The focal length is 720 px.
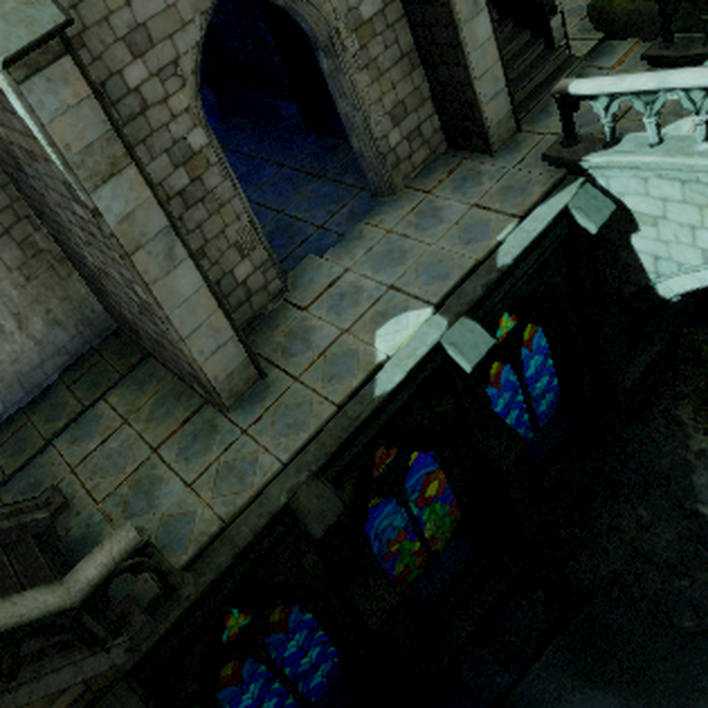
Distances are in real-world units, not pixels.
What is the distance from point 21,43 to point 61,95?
83 cm

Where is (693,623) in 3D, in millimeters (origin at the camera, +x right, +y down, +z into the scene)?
(5357, 4157, 13976)

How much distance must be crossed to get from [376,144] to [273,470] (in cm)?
590

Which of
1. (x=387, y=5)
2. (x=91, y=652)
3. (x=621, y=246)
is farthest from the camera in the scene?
(x=621, y=246)

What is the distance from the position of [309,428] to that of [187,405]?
2158mm

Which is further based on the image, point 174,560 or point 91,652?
point 174,560

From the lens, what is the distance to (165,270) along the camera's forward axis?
9198 millimetres

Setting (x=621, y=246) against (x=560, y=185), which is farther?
(x=621, y=246)

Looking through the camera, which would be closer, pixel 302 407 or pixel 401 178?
pixel 302 407

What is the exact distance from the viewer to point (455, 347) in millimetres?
10735

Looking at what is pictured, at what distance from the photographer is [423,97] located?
12811 mm

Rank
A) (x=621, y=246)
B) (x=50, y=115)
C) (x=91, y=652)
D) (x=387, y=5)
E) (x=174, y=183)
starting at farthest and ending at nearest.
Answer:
1. (x=621, y=246)
2. (x=387, y=5)
3. (x=174, y=183)
4. (x=91, y=652)
5. (x=50, y=115)

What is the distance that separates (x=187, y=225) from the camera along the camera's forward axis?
10.4 metres

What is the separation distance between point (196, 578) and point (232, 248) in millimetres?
4728

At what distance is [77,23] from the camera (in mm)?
8042

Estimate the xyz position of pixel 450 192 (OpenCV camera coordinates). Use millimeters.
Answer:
(1652, -2922, 12792)

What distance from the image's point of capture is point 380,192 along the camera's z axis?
520 inches

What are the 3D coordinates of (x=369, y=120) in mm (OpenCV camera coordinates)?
(261, -4074, 12112)

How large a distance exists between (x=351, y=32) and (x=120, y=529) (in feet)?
26.7

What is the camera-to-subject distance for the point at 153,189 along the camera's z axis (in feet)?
28.1

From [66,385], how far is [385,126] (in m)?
7.27

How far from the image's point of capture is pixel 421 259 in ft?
38.7

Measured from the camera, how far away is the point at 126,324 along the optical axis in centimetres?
1234
